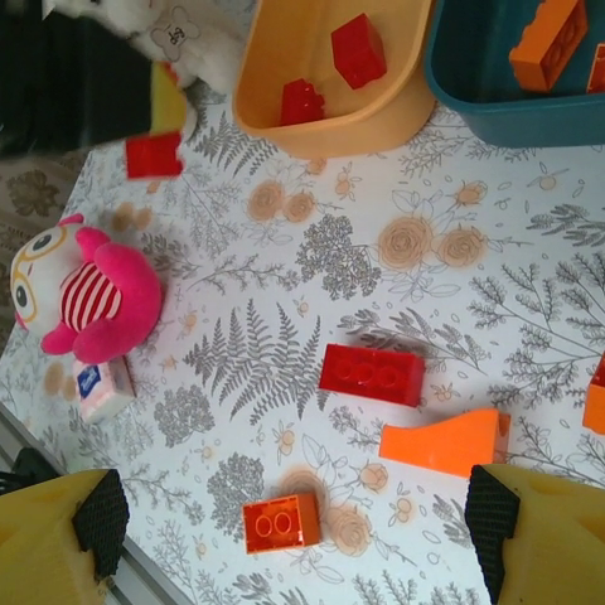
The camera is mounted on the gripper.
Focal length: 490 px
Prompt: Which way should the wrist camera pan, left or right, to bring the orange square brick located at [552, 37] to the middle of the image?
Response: right

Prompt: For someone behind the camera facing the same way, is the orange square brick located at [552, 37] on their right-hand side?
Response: yes

